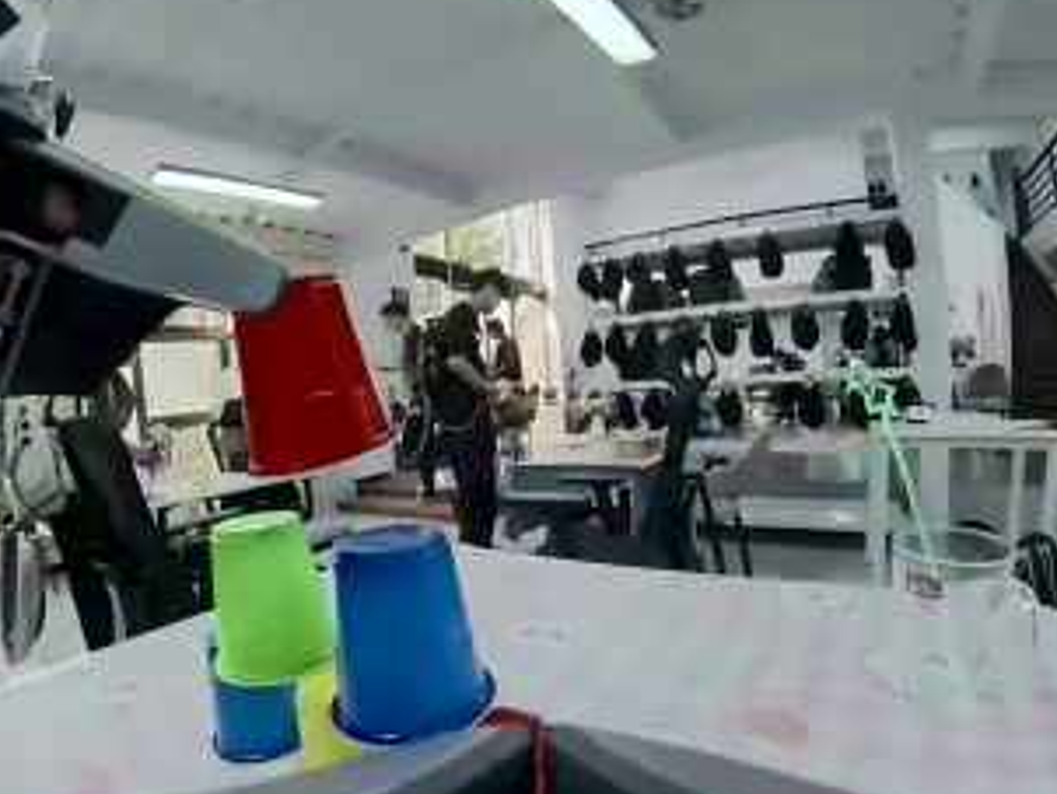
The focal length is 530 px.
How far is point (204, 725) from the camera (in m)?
0.32
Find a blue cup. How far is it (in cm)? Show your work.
Position in the image: (414, 676)
Endpoints: (337, 634), (470, 634)
Span in pixels = 470 - 337 = 133 px
Actual span ≈ 5.2 cm
Depth = focal length * actual span / span in pixels = 530 * 5.2 / 133 = 20.7 cm
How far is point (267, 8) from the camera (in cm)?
176.7
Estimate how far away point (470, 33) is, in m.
2.19
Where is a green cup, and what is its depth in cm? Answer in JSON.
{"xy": [274, 620], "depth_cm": 24.6}
